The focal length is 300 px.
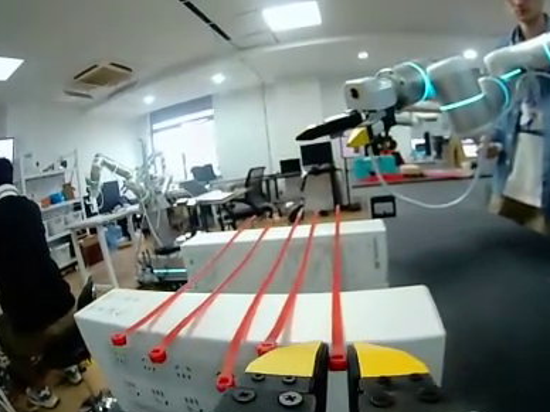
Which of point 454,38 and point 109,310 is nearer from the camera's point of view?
point 109,310

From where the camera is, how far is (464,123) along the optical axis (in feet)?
1.655

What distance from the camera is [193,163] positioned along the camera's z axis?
574.9cm

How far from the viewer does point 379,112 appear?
52.5cm

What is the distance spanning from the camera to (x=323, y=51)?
3.934 meters

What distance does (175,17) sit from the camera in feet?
8.283

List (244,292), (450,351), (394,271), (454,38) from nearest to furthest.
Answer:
(450,351) < (244,292) < (394,271) < (454,38)

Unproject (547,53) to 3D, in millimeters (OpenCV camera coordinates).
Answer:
(688, -431, 467)

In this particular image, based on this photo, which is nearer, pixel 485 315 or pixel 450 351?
pixel 450 351

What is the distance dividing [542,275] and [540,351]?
202 mm

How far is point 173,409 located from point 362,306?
17.5 centimetres

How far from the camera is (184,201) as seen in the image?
101.90 inches

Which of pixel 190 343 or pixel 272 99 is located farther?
pixel 272 99

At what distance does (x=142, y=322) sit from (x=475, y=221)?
767 mm

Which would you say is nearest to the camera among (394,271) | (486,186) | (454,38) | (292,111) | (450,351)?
(450,351)

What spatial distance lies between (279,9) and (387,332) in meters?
3.329

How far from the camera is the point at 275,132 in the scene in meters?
5.291

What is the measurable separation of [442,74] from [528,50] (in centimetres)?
40.6

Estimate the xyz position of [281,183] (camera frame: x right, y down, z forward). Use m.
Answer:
(0.109, -0.399, 5.319)

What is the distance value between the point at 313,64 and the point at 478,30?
8.640ft

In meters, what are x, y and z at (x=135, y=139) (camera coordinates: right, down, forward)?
(-3.012, -1.380, 5.784)

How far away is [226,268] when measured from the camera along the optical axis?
1.293ft

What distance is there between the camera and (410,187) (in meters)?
1.727
